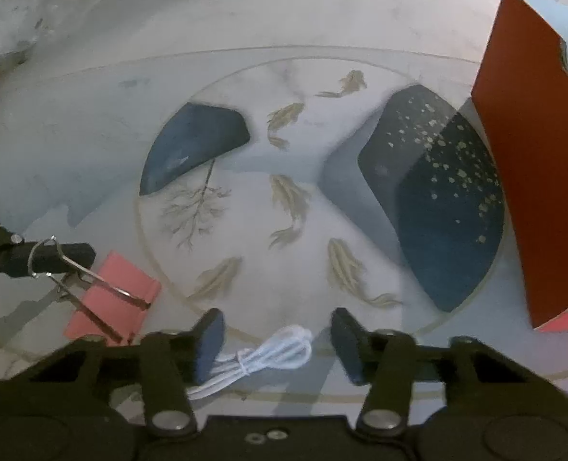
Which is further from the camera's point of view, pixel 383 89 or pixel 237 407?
pixel 383 89

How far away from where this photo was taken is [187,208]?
0.205 m

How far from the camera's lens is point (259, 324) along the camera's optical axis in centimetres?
16.7

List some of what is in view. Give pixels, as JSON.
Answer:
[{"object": "coiled white USB cable", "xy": [267, 360]}]

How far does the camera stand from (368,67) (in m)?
0.275

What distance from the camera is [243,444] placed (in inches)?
1.97

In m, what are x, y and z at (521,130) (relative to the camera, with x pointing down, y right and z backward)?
(-0.059, 0.139, -0.171)

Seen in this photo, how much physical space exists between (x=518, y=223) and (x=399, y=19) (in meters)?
0.270

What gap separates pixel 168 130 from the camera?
24.4 cm

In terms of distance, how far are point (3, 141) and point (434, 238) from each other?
1.241 feet

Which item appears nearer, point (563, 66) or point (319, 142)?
point (563, 66)

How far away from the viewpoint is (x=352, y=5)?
349mm

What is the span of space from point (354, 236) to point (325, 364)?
0.232 feet

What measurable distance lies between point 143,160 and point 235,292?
4.70 inches

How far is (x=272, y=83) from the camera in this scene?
266mm

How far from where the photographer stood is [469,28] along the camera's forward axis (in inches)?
12.71

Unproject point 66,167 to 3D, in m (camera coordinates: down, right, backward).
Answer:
(-0.048, -0.164, -0.233)

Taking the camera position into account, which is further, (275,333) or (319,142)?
(319,142)
